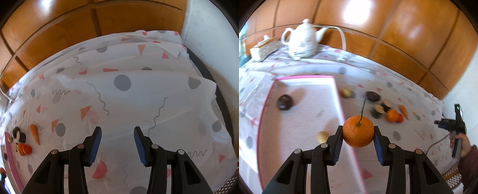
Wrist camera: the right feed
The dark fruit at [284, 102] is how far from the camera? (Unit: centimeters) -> 16.0
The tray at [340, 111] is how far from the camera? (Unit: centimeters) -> 19.3
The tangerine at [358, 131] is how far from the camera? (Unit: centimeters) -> 9.5
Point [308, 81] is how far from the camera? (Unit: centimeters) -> 23.8
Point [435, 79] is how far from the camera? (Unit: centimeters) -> 48.5
